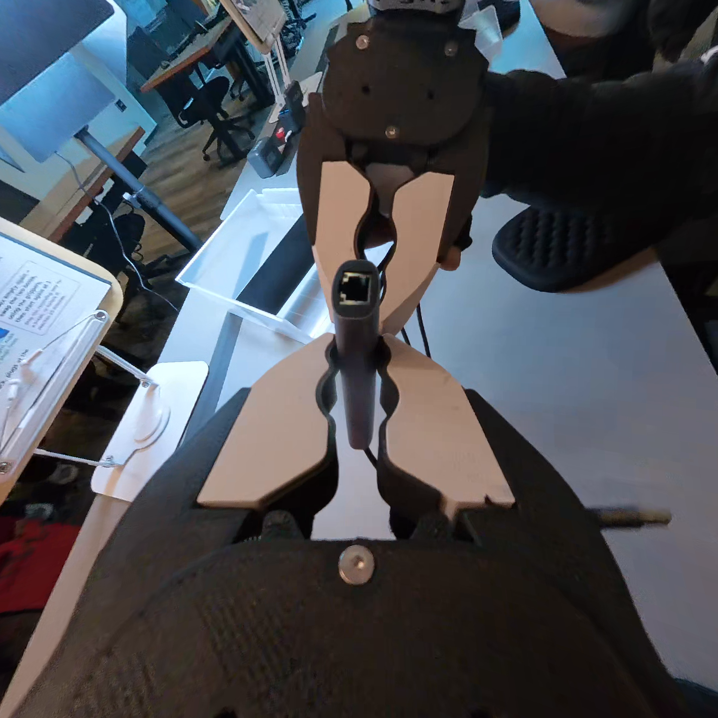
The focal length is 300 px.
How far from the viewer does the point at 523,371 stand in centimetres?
31.0

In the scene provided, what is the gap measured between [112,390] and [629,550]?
2.303 m

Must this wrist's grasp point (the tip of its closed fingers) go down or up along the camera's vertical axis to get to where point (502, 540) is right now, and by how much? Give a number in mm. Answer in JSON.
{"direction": "down", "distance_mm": 43}

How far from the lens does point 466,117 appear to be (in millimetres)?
137

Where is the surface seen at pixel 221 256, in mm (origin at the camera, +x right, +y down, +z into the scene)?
(-246, -183, 537)

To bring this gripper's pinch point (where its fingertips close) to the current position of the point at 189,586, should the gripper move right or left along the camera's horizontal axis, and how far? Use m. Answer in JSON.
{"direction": "left", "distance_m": 0.026}

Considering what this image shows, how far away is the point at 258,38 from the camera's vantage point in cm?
76.7

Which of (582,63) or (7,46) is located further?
(582,63)

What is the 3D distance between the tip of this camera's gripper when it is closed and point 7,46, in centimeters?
47.4

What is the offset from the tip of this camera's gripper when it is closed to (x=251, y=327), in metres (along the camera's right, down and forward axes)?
(-0.185, -0.045, 0.376)

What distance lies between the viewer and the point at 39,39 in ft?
0.986

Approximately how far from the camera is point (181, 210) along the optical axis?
9.675ft

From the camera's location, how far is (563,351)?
0.303 metres

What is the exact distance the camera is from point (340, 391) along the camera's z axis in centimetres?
37.2

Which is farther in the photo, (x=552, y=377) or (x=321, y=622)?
(x=552, y=377)

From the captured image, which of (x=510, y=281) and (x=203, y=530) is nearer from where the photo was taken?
(x=203, y=530)

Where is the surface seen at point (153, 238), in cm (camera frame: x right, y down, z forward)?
(-199.9, -117.7, 293.0)

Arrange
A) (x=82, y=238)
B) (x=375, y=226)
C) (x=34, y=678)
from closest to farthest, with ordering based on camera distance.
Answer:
1. (x=375, y=226)
2. (x=34, y=678)
3. (x=82, y=238)

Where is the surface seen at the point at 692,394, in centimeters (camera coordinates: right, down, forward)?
(27.5, 2.9, 24.9)

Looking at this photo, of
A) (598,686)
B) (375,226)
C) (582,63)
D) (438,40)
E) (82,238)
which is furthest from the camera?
(82,238)

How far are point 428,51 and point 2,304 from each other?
0.491 m

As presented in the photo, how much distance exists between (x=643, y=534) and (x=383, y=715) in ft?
0.957

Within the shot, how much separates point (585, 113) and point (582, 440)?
0.868 feet

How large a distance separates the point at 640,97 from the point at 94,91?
2.559ft

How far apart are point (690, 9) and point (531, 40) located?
31.6 centimetres

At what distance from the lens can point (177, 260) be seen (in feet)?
7.953

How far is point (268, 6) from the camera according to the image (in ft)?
2.746
